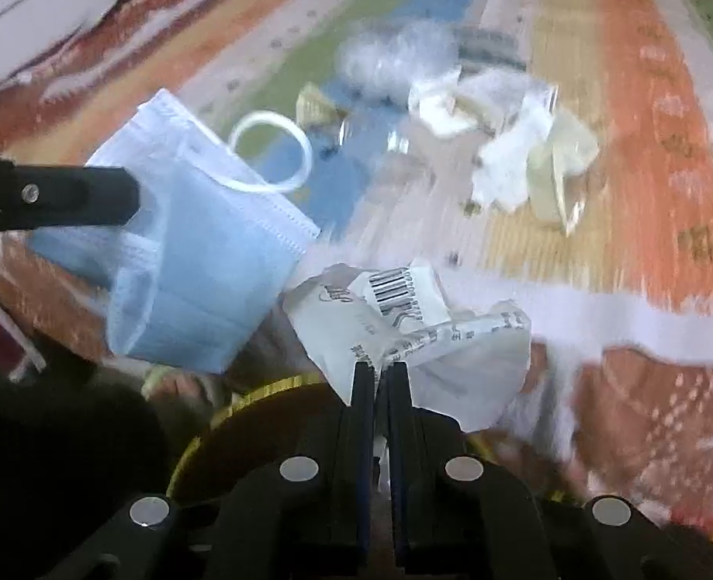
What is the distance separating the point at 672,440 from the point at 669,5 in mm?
747

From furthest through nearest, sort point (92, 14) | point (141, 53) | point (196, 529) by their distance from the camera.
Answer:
point (92, 14) → point (141, 53) → point (196, 529)

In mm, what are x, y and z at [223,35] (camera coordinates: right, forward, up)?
(-224, 688, 417)

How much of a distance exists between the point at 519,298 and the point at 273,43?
0.543 m

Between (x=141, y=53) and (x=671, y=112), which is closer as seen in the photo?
(x=671, y=112)

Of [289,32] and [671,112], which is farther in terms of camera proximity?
[289,32]

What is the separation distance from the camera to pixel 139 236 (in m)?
0.138

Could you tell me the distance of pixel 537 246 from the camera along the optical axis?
321mm

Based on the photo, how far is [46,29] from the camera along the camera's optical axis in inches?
34.83

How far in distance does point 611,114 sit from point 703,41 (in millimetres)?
326

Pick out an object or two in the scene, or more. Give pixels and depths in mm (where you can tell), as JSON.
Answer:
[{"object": "gold-rimmed round bin", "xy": [257, 400], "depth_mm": 355}, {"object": "crumpled light-blue face mask", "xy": [195, 252], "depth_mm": 143}, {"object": "crinkled white barcode wrapper", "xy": [420, 338]}]

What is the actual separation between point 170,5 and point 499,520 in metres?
1.156

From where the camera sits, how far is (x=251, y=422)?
0.365 metres

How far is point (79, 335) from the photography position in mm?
743

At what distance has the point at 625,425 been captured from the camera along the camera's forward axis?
27.2cm

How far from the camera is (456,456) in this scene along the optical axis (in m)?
0.089

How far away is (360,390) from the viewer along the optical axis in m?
0.115

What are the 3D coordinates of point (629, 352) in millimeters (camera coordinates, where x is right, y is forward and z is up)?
(172, 266, -42)
